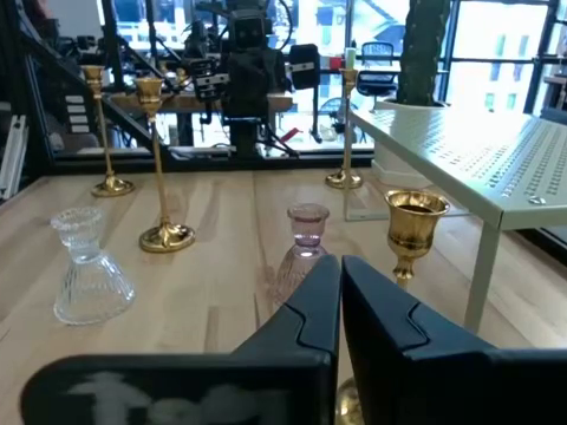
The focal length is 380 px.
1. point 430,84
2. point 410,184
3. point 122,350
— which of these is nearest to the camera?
point 122,350

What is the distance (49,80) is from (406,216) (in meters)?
0.699

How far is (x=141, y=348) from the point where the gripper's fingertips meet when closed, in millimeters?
267

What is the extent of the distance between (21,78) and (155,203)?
314 millimetres

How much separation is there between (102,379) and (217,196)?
602mm

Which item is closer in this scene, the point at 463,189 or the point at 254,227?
the point at 463,189

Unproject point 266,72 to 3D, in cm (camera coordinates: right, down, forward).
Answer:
(-2.3, -19.6, 53.9)

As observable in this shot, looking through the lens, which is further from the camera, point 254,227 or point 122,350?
point 254,227

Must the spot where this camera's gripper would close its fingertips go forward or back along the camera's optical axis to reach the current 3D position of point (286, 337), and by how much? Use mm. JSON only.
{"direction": "back", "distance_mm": 46}

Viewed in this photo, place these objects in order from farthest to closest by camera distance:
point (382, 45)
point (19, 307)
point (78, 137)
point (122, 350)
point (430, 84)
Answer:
point (382, 45)
point (78, 137)
point (430, 84)
point (19, 307)
point (122, 350)

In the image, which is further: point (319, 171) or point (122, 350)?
point (319, 171)

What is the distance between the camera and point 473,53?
167.69 inches

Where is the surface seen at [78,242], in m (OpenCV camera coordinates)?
(-0.176, 0.026, 0.343)

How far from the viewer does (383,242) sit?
479 mm

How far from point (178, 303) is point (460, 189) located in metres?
0.272

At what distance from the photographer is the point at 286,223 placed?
0.533 m

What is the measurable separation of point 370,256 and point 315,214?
13.4 cm

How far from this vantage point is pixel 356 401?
259mm

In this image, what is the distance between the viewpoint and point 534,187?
0.233m

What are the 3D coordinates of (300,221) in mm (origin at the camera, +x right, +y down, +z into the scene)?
(16, 8, 344)

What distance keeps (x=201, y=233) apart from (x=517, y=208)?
38.8 centimetres

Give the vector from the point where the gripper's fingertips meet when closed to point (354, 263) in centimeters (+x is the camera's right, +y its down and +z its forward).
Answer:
(0.0, -0.5, -1.2)

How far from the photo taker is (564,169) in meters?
0.267

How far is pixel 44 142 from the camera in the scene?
698 millimetres

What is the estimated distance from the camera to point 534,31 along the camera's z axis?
3.881 metres

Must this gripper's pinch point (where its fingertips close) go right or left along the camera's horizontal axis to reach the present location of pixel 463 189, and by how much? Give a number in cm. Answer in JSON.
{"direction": "right", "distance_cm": 9.6}

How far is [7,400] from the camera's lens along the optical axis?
0.277 metres
